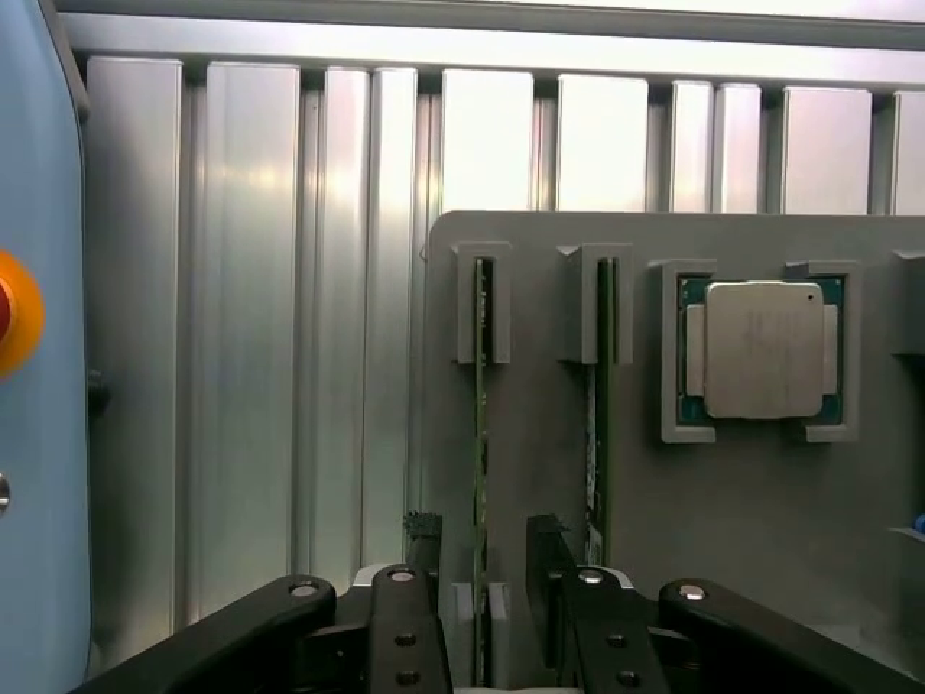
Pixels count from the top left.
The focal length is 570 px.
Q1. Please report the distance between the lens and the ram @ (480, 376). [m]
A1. 0.165m

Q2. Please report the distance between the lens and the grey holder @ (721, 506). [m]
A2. 0.191m

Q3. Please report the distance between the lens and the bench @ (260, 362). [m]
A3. 0.194m

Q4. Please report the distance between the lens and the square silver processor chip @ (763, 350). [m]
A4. 0.176m

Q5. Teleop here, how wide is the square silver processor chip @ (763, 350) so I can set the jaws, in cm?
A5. 3.8cm

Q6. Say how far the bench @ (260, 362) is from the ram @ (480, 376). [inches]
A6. 3.1in

